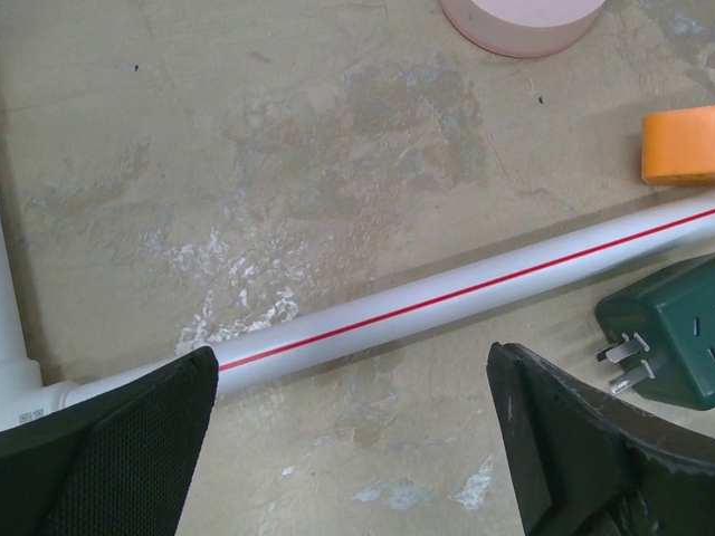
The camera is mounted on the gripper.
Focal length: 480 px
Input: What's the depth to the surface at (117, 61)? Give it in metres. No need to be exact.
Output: 0.28
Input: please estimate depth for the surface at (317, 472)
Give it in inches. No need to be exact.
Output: 10
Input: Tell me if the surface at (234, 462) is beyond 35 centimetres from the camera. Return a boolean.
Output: False
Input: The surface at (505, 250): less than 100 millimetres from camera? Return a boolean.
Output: False
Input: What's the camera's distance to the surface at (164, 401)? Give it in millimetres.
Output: 109
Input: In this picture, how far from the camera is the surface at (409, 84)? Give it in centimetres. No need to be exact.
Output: 28
